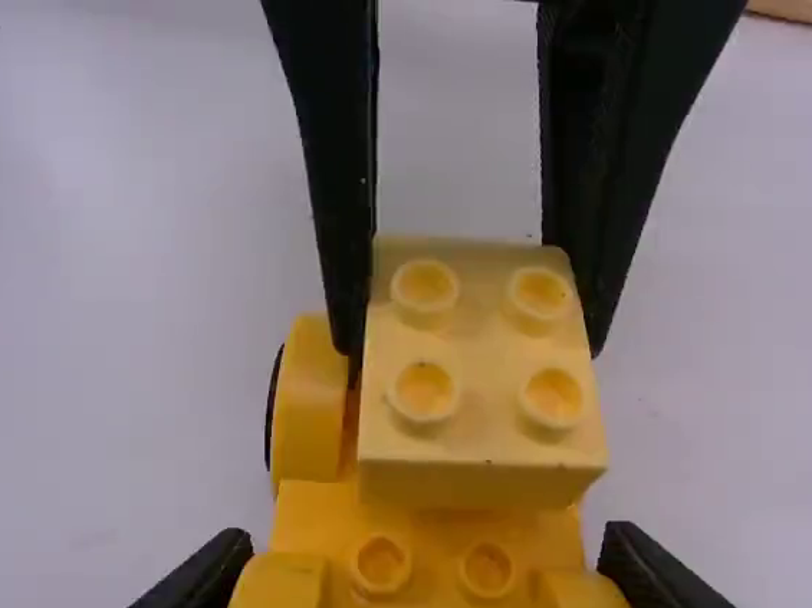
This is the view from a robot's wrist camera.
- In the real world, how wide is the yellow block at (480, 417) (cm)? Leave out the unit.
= 3.2
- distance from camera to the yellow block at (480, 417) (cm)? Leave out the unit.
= 7.4
